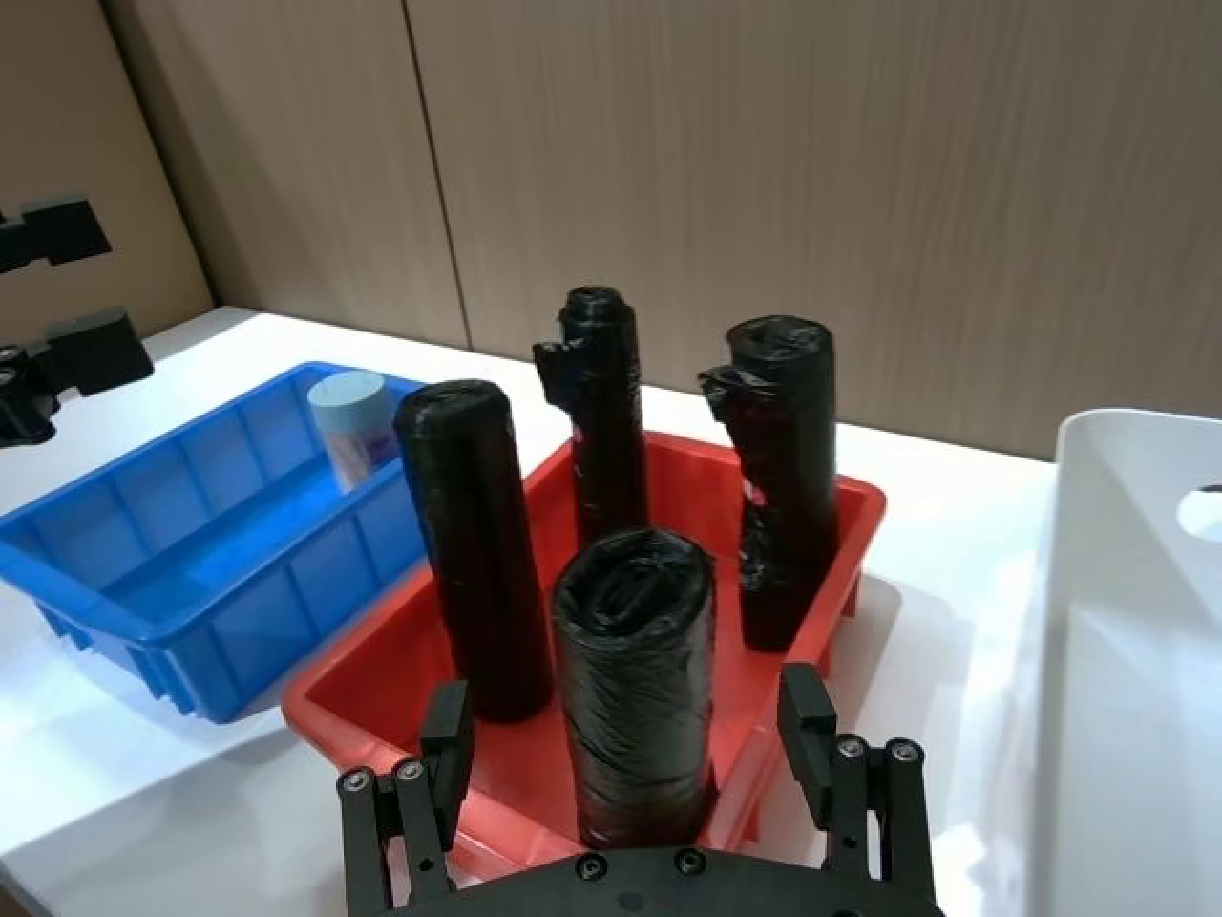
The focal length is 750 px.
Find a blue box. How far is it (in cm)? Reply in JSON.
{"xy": [210, 554], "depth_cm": 47.8}
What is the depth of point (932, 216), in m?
0.47
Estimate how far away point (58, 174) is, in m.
0.71
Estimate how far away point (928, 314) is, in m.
0.50
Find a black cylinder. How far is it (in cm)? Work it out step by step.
Location: (451, 425)
Edges: (430, 560), (530, 542)
Size in pixels = √((530 - 430)² + (560 - 542)²) = 102 px
Physical size ≈ 4.1 cm
Distance = focal length × physical size / size in pixels = 750 × 4.1 / 102 = 30.1 cm
